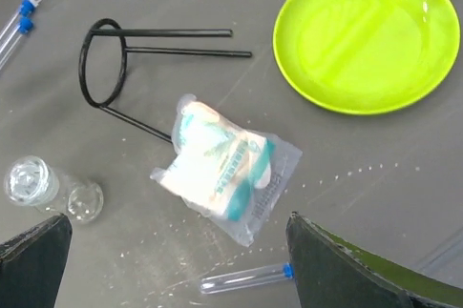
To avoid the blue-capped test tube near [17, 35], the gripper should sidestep right.
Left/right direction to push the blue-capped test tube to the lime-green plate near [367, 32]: right.
